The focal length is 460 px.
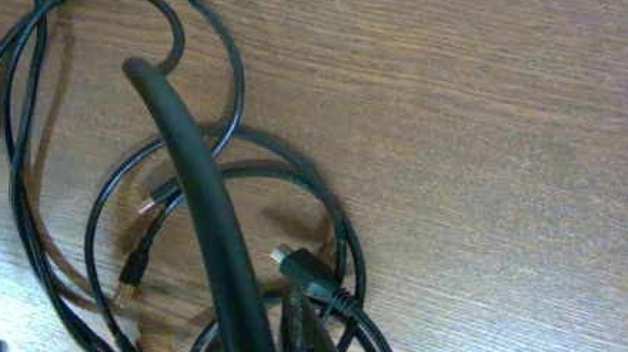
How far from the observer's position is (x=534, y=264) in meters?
0.269

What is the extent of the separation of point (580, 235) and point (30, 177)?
0.336 m

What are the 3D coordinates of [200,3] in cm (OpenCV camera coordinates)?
(-7.0, -10.7, 27.5)

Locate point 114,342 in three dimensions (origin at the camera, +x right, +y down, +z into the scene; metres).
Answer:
(-0.129, 0.107, 0.296)

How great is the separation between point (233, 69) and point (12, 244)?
0.192 metres

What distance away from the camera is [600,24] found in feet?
0.846

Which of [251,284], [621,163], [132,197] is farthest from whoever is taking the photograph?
[132,197]

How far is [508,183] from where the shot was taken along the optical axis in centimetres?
26.7

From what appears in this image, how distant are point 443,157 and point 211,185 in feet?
0.662

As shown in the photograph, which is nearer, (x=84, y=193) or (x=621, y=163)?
(x=621, y=163)

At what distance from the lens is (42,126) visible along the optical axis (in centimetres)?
29.2

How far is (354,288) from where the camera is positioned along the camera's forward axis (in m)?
0.278

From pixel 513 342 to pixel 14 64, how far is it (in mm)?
352

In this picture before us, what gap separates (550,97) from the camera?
0.862ft

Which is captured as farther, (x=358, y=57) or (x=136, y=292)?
(x=136, y=292)

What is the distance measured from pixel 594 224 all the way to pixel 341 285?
141mm

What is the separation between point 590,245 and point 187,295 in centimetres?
23.2

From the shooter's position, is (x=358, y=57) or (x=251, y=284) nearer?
(x=251, y=284)

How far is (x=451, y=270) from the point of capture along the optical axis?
273 millimetres

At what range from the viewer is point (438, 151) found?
0.270m

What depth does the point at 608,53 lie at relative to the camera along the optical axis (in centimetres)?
25.8

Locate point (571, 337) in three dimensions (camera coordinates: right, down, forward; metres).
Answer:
(0.139, 0.087, 0.269)

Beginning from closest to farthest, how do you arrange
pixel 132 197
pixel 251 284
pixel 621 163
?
pixel 251 284 → pixel 621 163 → pixel 132 197
